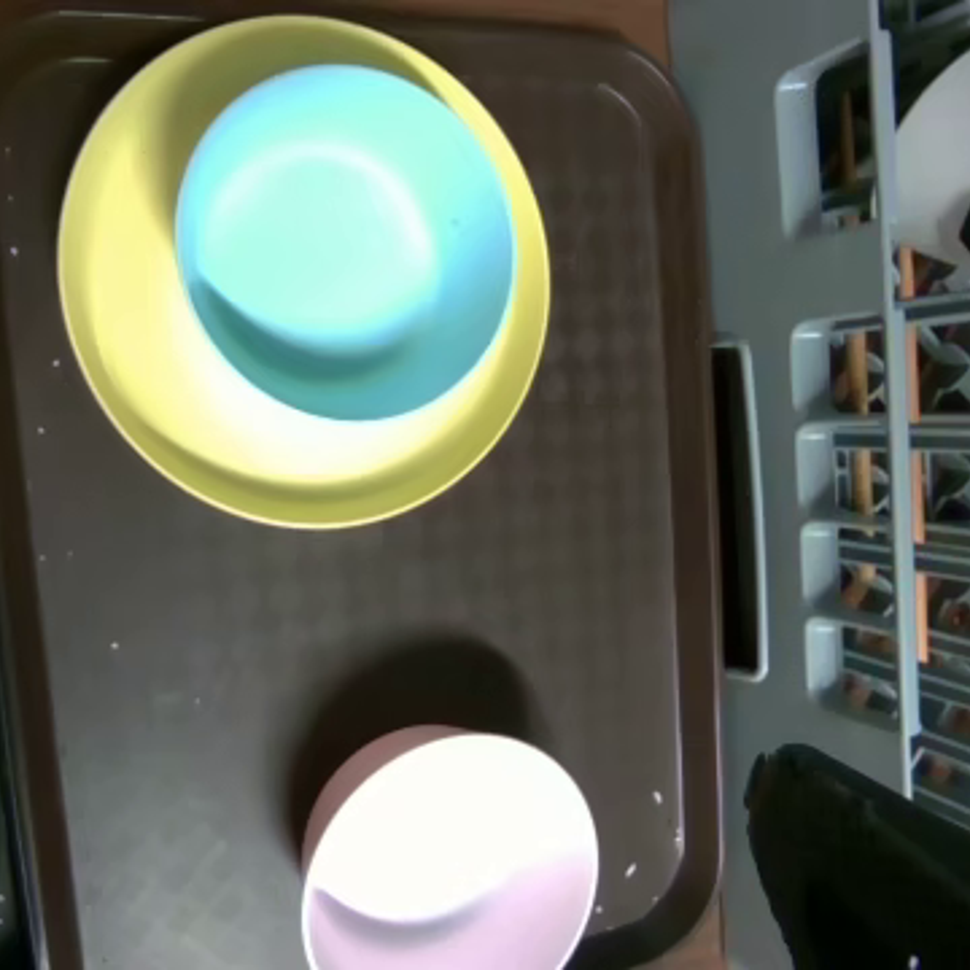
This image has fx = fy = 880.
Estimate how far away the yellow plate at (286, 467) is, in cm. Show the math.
Actual size ≈ 18.7 cm
Opposite edges: (60, 272), (548, 272)
Size in the image = 548 - 60 = 488 px
Distance from the camera = focal length · actual size / size in the image = 880 · 18.7 / 488 = 33.7 cm
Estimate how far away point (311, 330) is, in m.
0.34
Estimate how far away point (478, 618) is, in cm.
37.3
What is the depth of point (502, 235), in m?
0.32
